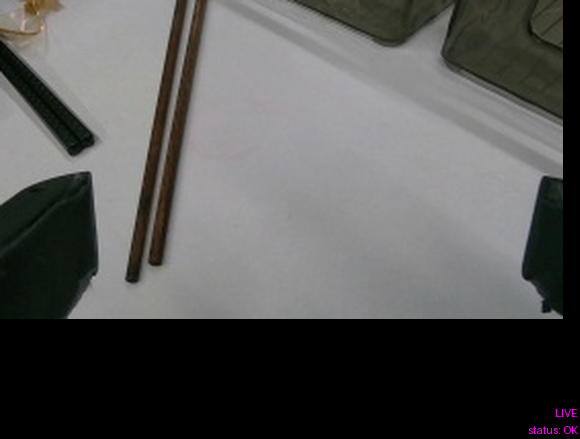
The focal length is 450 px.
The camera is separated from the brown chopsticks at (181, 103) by 21.2cm.
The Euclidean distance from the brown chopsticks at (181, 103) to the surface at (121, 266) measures 8.5cm.
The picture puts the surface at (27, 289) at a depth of 6.2cm.
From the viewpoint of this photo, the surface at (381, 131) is 19.6cm away.
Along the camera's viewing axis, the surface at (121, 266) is 16.0cm out.
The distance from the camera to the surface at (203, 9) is 26.7cm.
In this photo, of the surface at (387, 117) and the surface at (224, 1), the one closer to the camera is the surface at (387, 117).
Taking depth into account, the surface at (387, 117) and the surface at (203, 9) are 13.6cm apart.
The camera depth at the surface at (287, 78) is 22.3cm.
